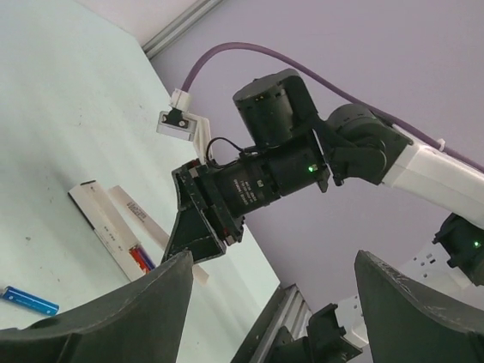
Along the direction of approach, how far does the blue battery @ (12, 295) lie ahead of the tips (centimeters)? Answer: around 3.5 cm
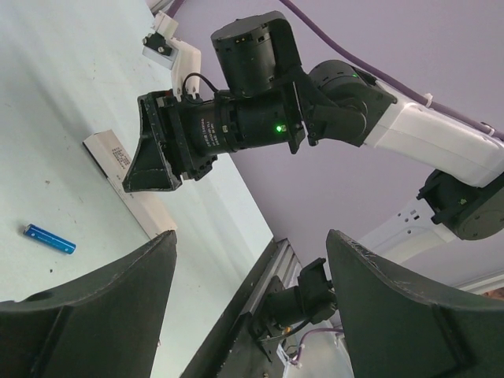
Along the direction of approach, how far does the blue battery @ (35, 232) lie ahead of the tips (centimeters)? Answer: around 6.1 cm
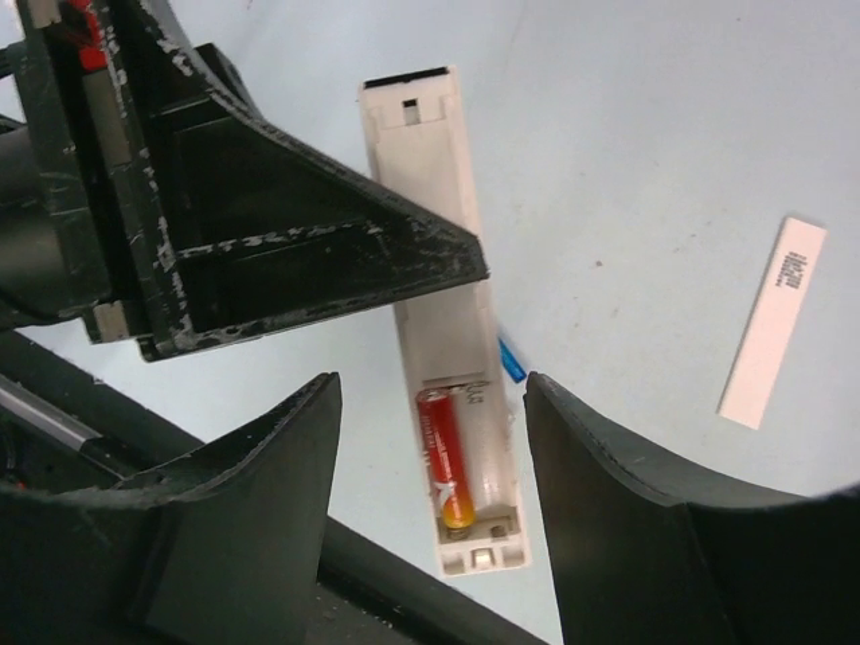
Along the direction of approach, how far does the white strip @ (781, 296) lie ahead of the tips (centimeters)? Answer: around 16.6 cm
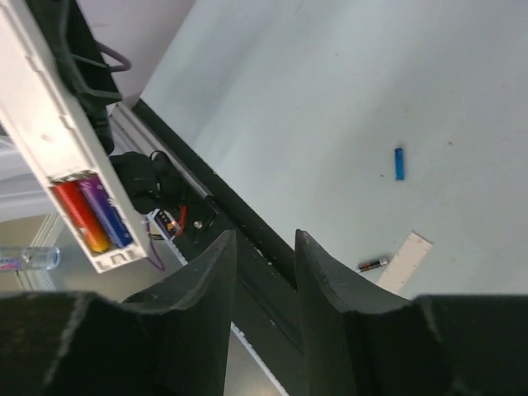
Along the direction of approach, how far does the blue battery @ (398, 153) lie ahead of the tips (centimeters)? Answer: around 23.9 cm
